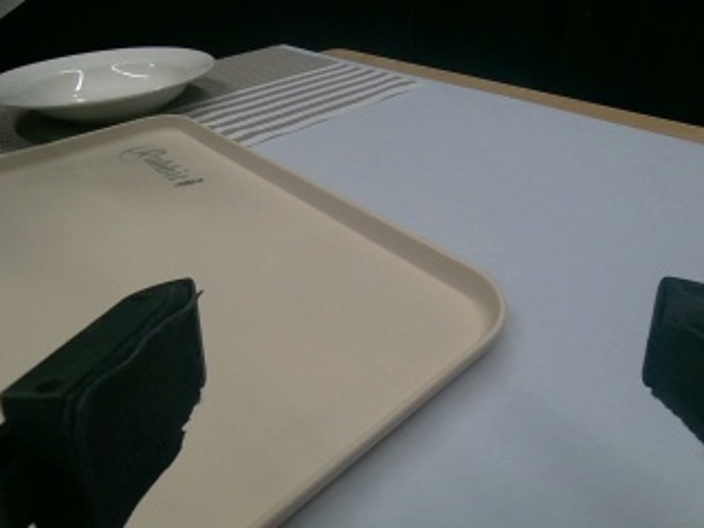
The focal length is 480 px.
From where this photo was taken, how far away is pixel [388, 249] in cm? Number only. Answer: 26.7
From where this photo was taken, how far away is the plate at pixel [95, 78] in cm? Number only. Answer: 54.5
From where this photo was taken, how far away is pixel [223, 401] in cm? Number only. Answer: 19.3
